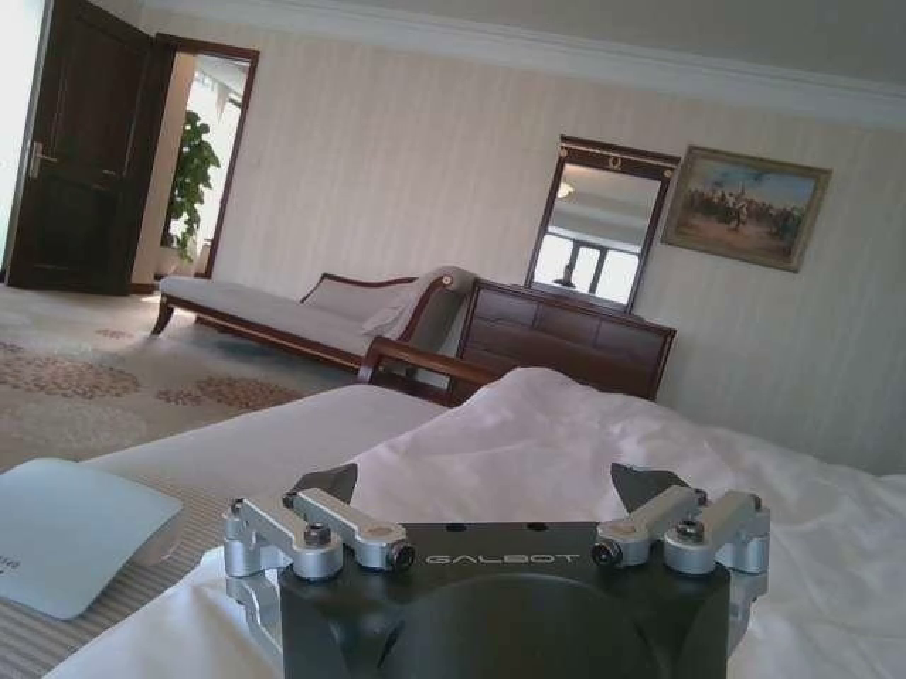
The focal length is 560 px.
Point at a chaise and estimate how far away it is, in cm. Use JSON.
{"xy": [331, 326], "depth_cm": 317.3}
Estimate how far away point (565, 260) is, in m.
3.538
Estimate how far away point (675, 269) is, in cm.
340.1
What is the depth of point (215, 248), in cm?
412.0
